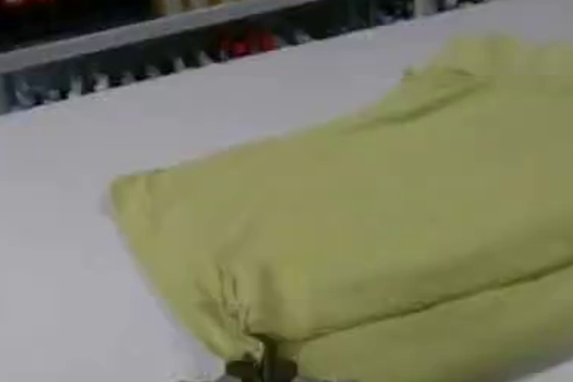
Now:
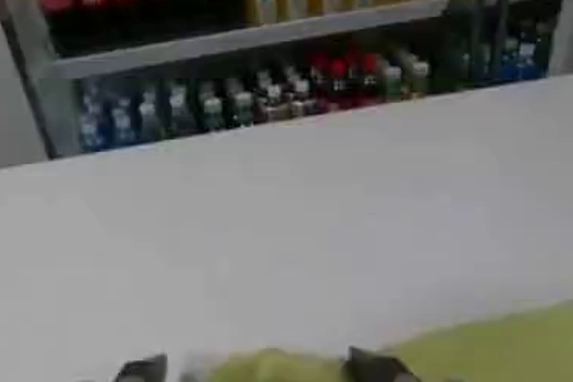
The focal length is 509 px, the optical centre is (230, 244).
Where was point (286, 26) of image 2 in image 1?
[192, 15]
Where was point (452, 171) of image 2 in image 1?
[283, 92]
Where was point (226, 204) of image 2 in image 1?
[128, 128]
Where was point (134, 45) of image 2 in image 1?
[57, 39]
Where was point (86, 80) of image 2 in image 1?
[16, 76]
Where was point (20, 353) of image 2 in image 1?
out of view
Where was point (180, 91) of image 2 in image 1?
[103, 78]
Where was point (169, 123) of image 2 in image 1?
hidden
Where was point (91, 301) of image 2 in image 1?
[34, 187]
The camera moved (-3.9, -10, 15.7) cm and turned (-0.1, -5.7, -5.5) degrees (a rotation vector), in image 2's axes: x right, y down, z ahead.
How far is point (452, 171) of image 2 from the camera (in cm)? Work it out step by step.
In image 1: (283, 92)
Lens distortion: small
Corrected for the turn = (283, 92) rotated by (0.1, 5.7, 5.5) degrees = (350, 97)
Parallax in x = 350 − 452 = -102 px
Pixels from centre = 350 − 230 = 120 px
Depth = (focal length × move right − pixels from centre × move ahead) / parallax = (509 × (-3.9) − 120 × 15.7) / (-102) = (-1985.1 − 1884) / (-102) = -3869.1 / (-102) = 37.9 cm
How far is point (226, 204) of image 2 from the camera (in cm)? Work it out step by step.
In image 1: (128, 128)
Lens distortion: small
Corrected for the turn = (128, 128) rotated by (0.1, 5.7, 5.5) degrees = (191, 122)
Parallax in y = 122 − 204 = -82 px
Pixels from centre = 122 − 244 = -122 px
Depth = (focal length × move down − pixels from centre × move ahead) / parallax = (509 × (-10) − (-122) × 15.7) / (-82) = (-5090 − (-1915.4)) / (-82) = -3174.6 / (-82) = 38.7 cm
